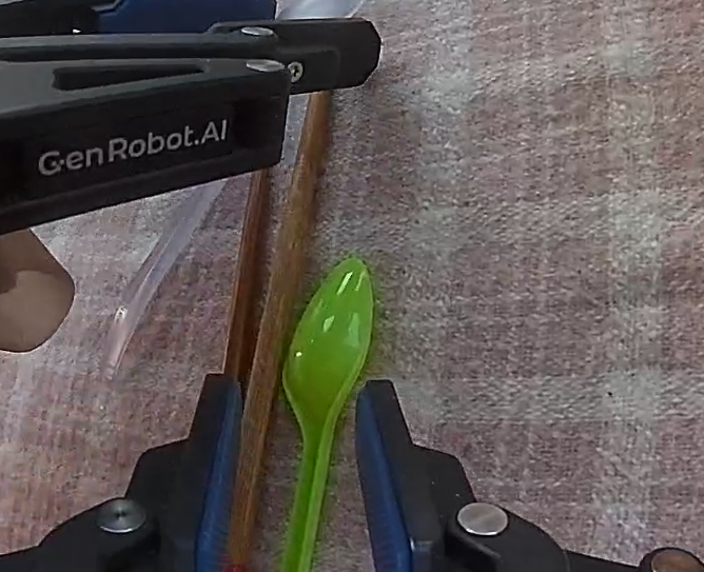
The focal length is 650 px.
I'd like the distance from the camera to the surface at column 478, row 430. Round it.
5 inches
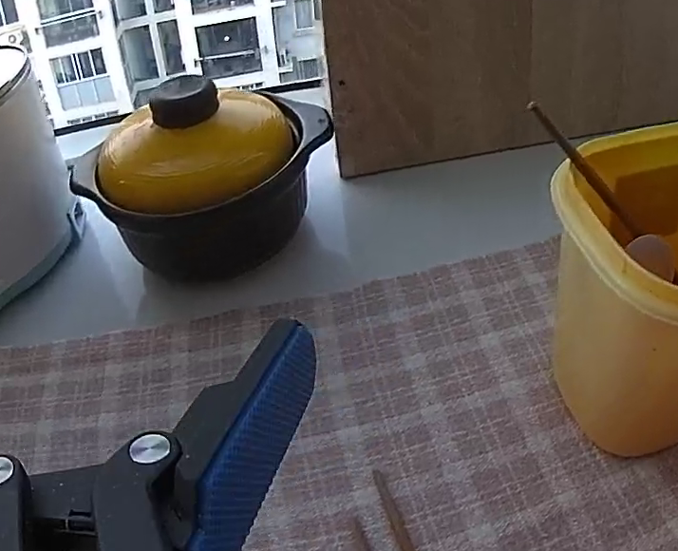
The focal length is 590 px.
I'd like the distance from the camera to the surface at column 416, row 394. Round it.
13 inches
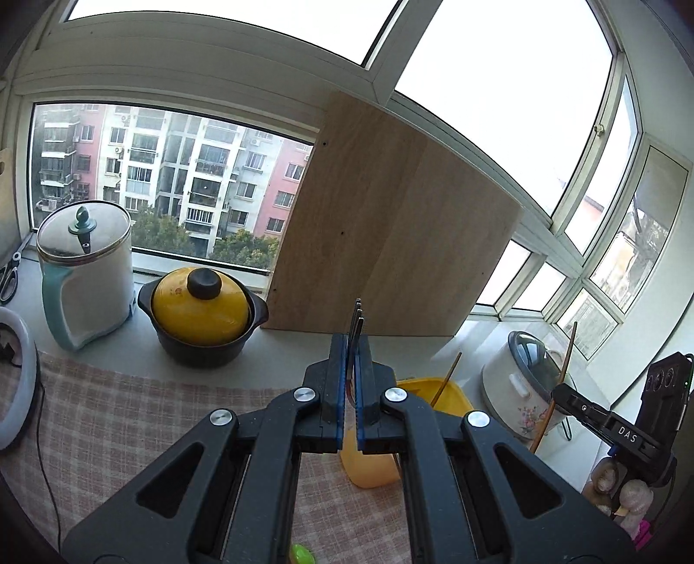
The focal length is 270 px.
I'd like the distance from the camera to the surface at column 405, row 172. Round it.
16 inches
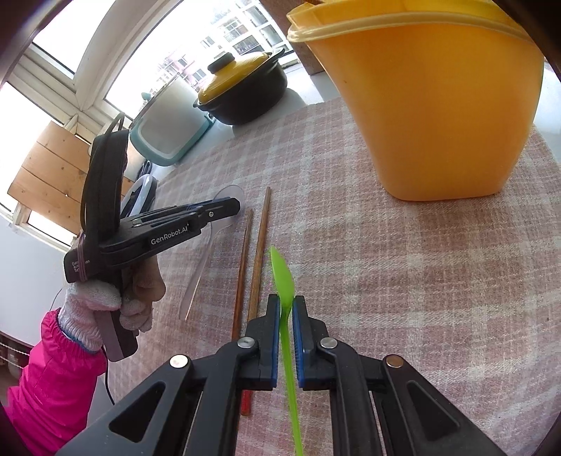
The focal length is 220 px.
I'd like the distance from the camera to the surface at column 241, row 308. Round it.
7 inches
